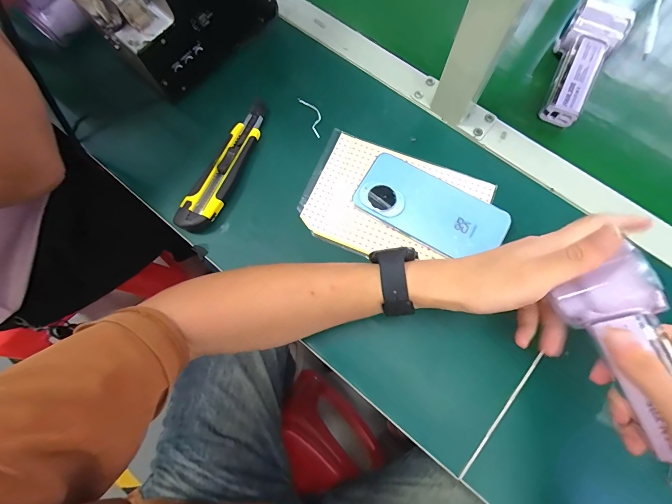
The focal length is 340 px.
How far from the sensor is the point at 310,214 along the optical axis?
1.223 ft

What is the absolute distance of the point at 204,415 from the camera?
1.495ft

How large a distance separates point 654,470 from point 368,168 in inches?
15.57

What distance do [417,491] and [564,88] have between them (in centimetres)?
54.0

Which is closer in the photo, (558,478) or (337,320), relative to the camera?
(337,320)

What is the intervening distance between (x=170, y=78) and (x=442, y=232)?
357mm

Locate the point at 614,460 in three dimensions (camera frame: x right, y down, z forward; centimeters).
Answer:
(26.9, 20.0, 32.4)

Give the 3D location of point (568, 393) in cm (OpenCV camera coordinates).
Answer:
(23.9, 14.6, 34.6)

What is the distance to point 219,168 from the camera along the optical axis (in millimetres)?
377

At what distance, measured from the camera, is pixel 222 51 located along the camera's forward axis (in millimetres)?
416

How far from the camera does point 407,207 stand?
360mm

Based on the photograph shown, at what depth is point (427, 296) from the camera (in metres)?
0.263

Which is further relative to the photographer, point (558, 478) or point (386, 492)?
point (386, 492)

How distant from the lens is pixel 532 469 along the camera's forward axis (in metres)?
0.352

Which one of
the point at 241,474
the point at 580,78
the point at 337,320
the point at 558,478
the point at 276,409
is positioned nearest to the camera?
the point at 337,320

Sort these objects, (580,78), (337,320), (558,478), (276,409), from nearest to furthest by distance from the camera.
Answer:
1. (337,320)
2. (558,478)
3. (580,78)
4. (276,409)

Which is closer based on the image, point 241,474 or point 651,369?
point 651,369

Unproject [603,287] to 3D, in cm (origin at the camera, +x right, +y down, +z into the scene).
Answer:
(19.4, 2.6, 24.4)

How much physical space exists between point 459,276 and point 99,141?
45.4cm

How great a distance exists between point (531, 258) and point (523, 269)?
1.1cm

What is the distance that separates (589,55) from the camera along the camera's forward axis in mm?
388

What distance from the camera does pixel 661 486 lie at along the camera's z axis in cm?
30.0

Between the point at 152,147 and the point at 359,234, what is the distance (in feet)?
1.075
